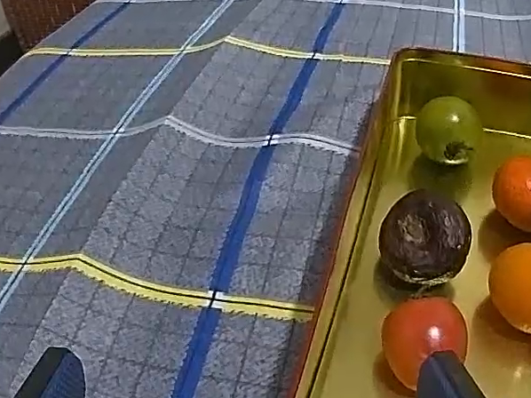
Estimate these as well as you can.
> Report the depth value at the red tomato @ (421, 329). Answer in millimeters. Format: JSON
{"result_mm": 180}
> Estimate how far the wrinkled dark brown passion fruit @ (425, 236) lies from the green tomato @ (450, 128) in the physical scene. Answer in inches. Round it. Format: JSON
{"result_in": 3}
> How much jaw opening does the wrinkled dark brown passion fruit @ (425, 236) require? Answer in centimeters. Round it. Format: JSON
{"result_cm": 4}
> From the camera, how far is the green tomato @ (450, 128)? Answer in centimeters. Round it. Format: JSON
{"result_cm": 26}
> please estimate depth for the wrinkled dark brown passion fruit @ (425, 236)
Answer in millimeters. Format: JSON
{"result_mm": 216}
